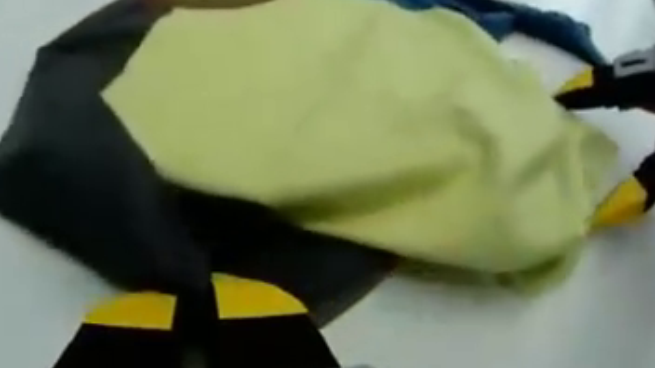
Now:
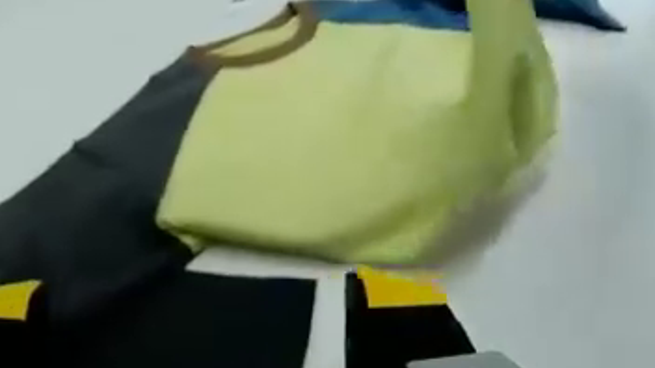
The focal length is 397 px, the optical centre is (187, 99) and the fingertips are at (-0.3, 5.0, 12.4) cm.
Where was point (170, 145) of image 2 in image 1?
[108, 77]
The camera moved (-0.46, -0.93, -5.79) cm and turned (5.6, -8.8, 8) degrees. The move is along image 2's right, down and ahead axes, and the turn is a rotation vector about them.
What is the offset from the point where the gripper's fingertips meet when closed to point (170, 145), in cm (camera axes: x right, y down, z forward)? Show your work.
Same point in image 1: (108, 77)
Lens distortion: too large to triangulate
Depth by eye ≈ 28.1 cm
Right of the camera = (x - centre x) · depth / focal length = (170 - 187) · 28.1 / 397 = -1.2 cm
Down from the camera = (y - centre y) · depth / focal length = (145 - 99) · 28.1 / 397 = 3.3 cm
From the fingertips = (right, down, depth) - fingertips = (-1.2, 3.3, 28.1) - (-0.3, 5.0, 12.4) = (-0.9, -1.7, 15.7) cm
Is that point where the fingertips would close? no
